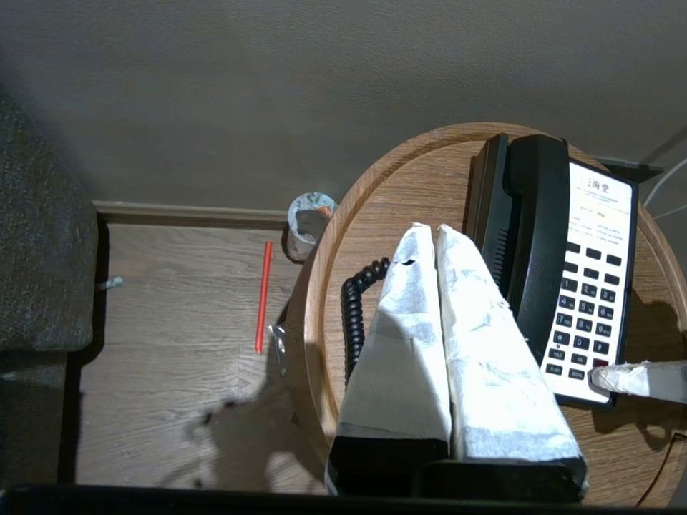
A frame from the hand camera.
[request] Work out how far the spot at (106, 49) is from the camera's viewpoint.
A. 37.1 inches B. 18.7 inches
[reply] B. 18.7 inches
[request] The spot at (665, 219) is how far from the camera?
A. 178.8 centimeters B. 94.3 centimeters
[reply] B. 94.3 centimeters
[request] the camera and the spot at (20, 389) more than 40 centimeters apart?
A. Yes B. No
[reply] A. Yes
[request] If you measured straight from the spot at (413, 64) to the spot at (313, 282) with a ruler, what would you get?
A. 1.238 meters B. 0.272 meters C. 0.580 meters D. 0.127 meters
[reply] B. 0.272 meters
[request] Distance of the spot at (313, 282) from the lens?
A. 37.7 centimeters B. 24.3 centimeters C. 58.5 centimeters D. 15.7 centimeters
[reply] A. 37.7 centimeters
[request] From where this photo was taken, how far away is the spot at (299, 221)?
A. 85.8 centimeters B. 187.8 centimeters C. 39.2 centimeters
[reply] A. 85.8 centimeters
